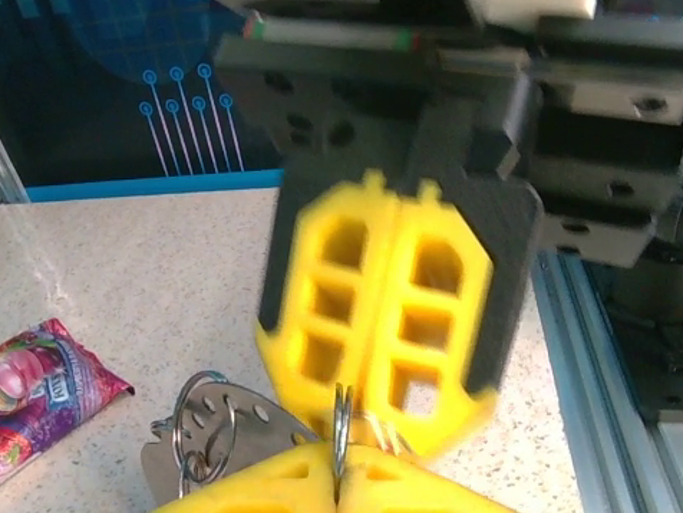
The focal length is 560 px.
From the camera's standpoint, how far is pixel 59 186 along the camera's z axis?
0.806 metres

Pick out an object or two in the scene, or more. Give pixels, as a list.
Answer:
- keyring [339, 423]

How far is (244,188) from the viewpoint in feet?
2.341

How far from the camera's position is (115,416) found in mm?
402

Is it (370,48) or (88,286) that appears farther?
(88,286)

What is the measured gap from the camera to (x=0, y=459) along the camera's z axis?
0.356m

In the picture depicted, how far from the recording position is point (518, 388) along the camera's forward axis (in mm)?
375

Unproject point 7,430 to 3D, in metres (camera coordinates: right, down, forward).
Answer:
(-0.226, 0.118, 0.367)

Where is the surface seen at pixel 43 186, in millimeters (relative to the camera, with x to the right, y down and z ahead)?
(-439, -104, 813)

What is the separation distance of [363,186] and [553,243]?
6.7cm

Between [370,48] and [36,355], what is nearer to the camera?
[370,48]

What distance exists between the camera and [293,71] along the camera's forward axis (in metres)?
0.117

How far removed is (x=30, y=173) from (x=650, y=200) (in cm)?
86.5

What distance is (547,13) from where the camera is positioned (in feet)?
0.352

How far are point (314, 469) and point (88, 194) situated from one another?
0.789m

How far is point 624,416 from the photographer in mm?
348

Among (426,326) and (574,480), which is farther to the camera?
(574,480)

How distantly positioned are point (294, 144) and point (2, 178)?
80.0 cm
